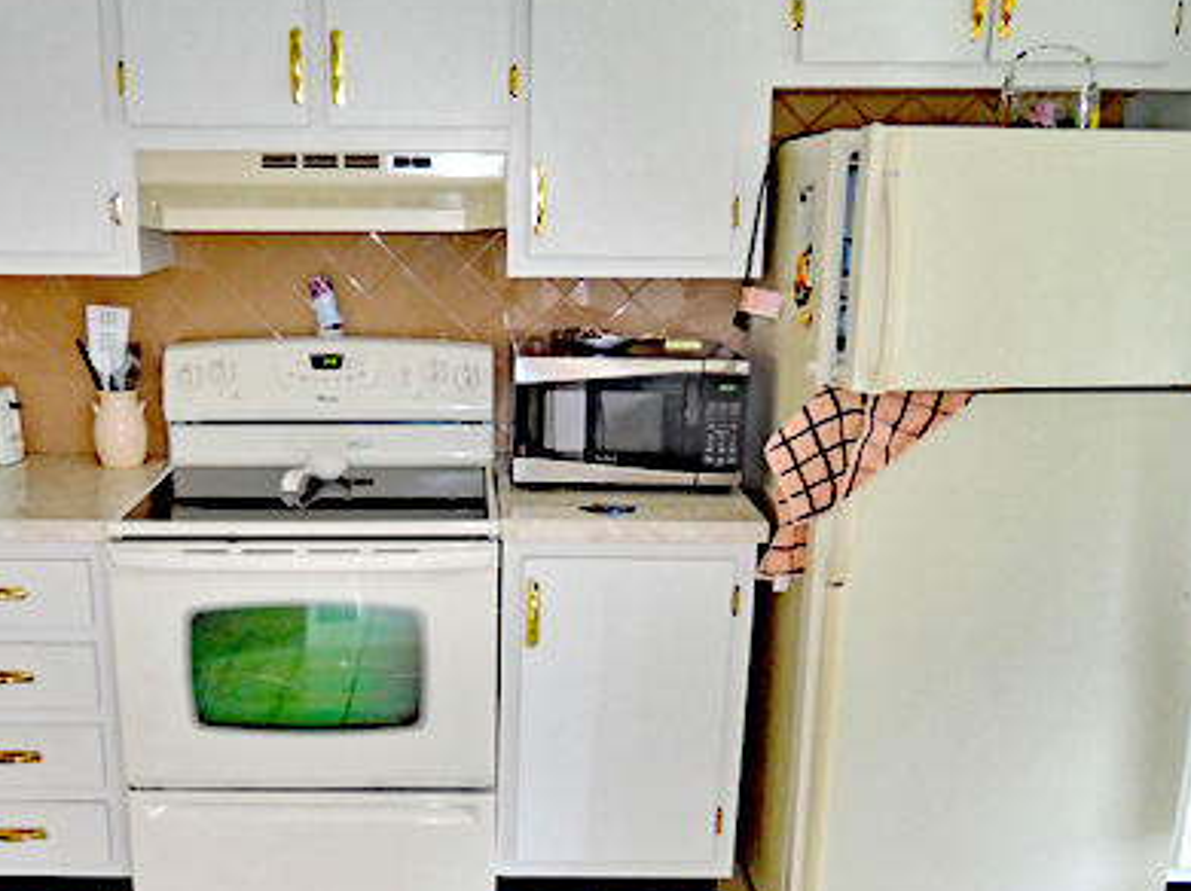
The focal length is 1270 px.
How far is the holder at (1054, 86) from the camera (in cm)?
236.5
